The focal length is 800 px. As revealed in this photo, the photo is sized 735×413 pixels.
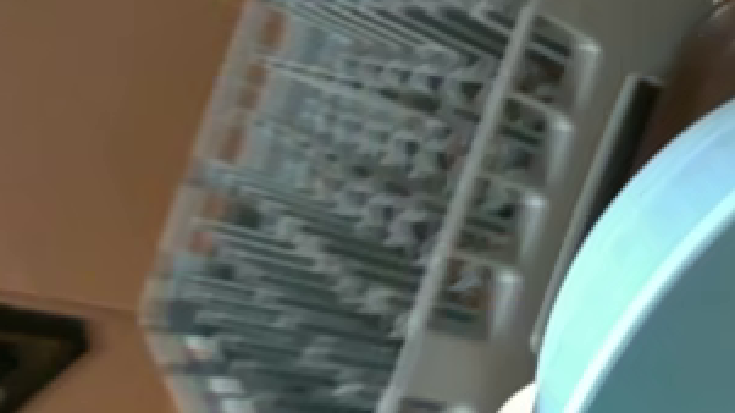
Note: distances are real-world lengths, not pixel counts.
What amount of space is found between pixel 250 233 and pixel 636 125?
48.7 centimetres

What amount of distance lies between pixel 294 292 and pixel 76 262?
43.0cm

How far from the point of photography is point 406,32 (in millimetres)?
635

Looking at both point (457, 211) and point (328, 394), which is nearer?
point (457, 211)

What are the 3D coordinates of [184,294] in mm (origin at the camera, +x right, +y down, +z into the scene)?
(-173, 86, 822)

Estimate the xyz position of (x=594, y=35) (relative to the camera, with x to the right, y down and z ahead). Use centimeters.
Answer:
(10.9, -8.3, 36.8)

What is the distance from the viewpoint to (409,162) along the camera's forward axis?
0.598 m

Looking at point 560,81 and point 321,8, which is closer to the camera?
point 560,81

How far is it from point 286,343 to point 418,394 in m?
0.239

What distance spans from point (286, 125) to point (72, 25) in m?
0.289

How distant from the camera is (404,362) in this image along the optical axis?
14.64 inches

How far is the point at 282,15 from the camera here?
80.2cm

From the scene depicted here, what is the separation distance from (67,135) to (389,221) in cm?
49.0

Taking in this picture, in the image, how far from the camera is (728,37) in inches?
14.39

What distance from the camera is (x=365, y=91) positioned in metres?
0.695

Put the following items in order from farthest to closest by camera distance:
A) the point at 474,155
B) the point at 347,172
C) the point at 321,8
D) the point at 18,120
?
the point at 18,120
the point at 321,8
the point at 347,172
the point at 474,155

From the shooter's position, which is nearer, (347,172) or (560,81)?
(560,81)

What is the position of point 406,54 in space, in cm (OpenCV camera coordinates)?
(3.4, -12.3, 64.8)

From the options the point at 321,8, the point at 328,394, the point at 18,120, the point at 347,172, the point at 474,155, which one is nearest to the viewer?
the point at 474,155

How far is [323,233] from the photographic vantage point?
699mm

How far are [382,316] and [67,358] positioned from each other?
237 mm

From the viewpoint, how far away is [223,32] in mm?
971

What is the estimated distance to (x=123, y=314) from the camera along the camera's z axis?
1.000 meters
